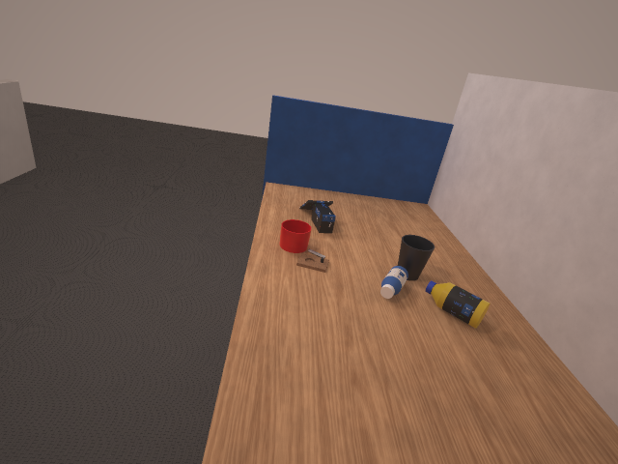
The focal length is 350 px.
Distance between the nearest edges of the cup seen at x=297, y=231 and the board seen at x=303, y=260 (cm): 1.2
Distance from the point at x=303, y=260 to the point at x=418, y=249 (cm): 28.6
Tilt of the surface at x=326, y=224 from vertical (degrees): 0
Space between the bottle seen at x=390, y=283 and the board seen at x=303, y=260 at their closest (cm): 13.9
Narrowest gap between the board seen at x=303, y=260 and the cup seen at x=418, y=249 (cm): 18.1
